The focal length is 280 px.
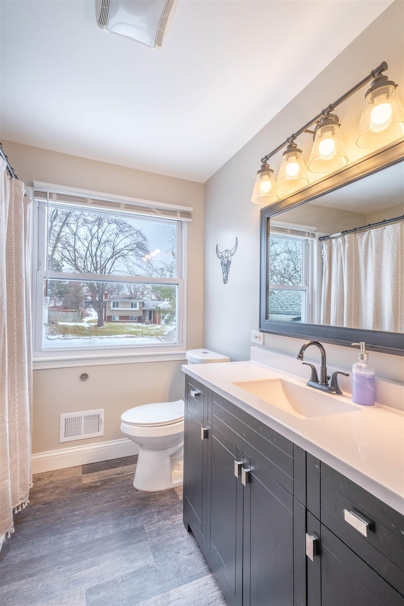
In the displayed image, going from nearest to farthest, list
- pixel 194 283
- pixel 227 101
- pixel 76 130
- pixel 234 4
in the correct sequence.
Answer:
pixel 234 4
pixel 227 101
pixel 76 130
pixel 194 283

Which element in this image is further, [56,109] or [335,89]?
[56,109]

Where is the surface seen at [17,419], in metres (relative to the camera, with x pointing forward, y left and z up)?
(1.68, 1.11, -0.70)

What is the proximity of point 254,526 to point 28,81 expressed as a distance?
7.47 ft

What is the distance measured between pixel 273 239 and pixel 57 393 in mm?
1921

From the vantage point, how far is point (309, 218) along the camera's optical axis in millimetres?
1427

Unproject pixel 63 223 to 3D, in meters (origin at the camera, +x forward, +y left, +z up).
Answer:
(2.22, 1.10, 0.63)

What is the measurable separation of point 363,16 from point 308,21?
0.68 feet

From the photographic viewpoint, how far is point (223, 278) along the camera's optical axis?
89.4 inches

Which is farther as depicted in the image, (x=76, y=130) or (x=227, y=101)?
(x=76, y=130)

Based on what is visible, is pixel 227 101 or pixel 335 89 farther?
pixel 227 101

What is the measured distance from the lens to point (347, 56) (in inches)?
48.0

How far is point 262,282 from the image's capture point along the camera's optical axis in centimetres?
175

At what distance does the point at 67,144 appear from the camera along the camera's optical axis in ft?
6.73

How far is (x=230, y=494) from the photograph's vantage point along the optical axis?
1099 mm

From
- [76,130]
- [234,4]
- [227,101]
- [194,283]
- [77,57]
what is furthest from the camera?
[194,283]

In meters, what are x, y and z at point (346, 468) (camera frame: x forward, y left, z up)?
(0.61, -0.31, -0.36)

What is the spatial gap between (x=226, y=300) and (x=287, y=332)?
0.75m

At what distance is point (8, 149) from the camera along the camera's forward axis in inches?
79.1

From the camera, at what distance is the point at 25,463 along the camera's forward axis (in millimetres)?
1729

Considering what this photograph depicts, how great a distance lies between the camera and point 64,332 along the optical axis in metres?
2.22

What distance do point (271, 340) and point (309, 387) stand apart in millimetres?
453

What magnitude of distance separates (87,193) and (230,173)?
1.13m
